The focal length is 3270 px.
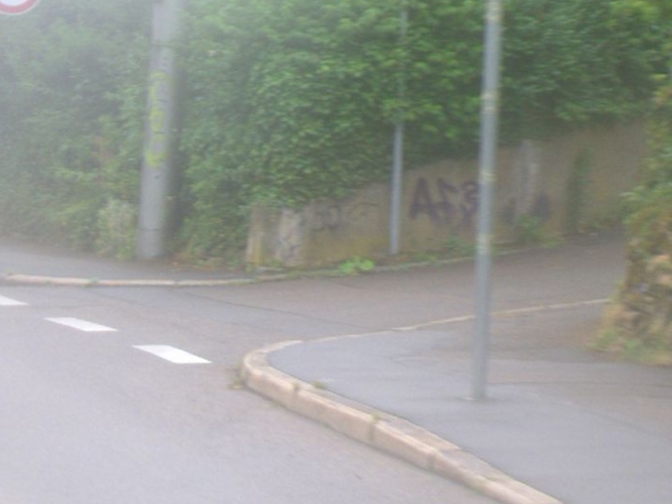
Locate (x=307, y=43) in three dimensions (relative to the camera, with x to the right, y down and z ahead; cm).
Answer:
(-25, -186, 2935)

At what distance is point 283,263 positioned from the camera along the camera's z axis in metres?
29.4

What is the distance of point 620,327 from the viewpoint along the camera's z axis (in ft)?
73.4

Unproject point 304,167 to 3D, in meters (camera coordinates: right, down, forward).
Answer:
(-0.28, -0.75, 29.38)

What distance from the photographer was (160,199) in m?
32.9

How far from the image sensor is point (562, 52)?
2998 cm

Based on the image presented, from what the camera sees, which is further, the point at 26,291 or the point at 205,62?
the point at 205,62

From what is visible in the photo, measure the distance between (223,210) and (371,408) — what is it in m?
15.1

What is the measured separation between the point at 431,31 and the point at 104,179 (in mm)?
6525

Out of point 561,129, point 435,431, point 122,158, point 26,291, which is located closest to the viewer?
point 435,431

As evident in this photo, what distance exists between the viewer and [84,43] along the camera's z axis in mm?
36037

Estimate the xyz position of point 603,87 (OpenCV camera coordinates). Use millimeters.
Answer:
(2486, -1522, 30571)

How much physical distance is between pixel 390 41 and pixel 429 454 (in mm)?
14466

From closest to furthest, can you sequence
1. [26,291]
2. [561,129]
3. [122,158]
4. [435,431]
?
[435,431] < [26,291] < [561,129] < [122,158]

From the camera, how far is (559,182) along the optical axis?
1199 inches

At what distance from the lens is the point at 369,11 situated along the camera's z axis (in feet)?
96.0

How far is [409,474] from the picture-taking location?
47.8ft

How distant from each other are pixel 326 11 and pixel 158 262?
3060 millimetres

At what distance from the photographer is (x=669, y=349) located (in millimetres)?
20268

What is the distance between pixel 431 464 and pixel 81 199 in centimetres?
2066

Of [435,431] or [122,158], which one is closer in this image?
[435,431]

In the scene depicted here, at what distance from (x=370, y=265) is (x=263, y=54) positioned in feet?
7.30

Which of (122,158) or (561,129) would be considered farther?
(122,158)
